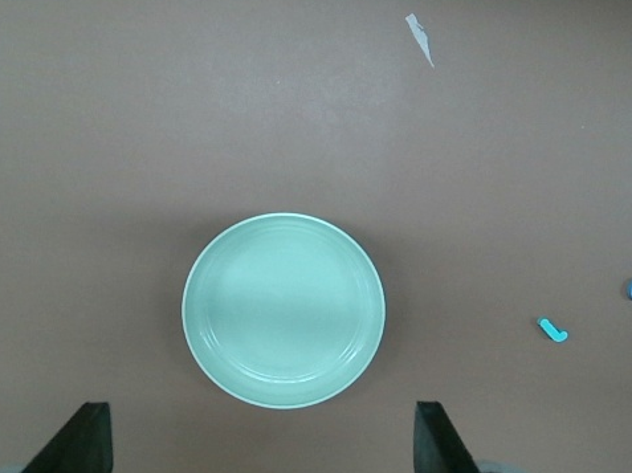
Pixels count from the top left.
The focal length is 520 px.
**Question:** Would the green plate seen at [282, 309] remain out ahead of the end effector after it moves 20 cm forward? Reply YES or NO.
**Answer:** YES.

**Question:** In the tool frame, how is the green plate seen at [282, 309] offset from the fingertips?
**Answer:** Left 0.5 cm, down 6.1 cm, forward 35.5 cm.

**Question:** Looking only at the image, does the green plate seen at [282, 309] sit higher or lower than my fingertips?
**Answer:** Higher.

